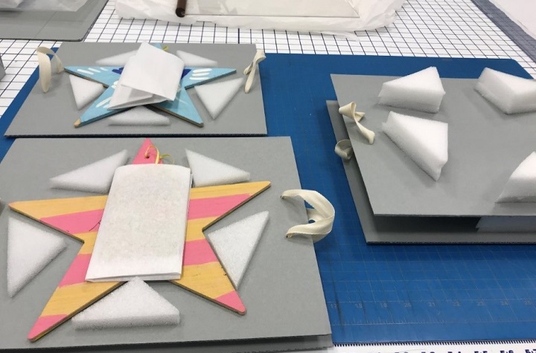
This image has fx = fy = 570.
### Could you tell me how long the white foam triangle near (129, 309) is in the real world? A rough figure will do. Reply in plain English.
At full length, the white foam triangle near (129, 309) measures close to 11 centimeters.

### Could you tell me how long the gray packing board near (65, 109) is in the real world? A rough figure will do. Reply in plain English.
At full length, the gray packing board near (65, 109) measures close to 38 centimeters.

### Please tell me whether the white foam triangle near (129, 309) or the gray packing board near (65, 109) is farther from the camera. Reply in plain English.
Measured from the camera, the farther of the white foam triangle near (129, 309) and the gray packing board near (65, 109) is the gray packing board.

